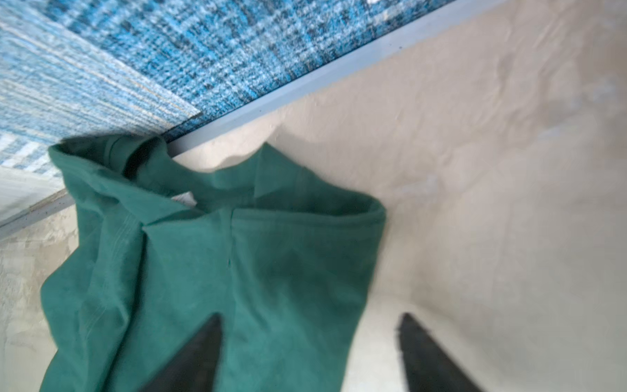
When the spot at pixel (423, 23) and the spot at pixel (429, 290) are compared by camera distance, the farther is the spot at pixel (423, 23).
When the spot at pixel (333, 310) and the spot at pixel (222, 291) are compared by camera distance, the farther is the spot at pixel (222, 291).
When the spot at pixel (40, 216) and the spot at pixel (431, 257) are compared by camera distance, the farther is the spot at pixel (40, 216).
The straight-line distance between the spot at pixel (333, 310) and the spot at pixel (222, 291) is 0.07 metres.
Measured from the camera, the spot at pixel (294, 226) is 0.12 metres away.
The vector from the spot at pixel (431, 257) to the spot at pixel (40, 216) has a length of 0.41 metres.
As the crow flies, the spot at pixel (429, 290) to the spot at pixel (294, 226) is 0.07 metres.
